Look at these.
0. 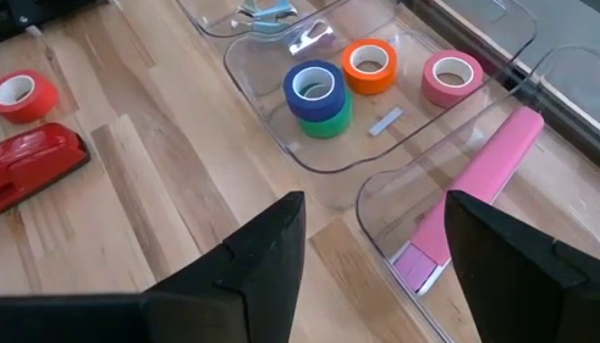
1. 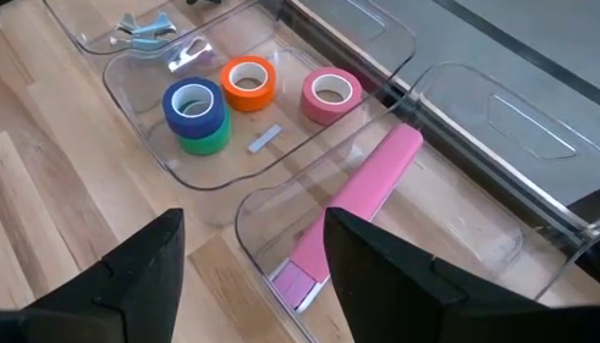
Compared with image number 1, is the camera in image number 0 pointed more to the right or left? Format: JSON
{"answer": "left"}
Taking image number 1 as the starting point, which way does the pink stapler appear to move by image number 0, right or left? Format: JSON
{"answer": "right"}
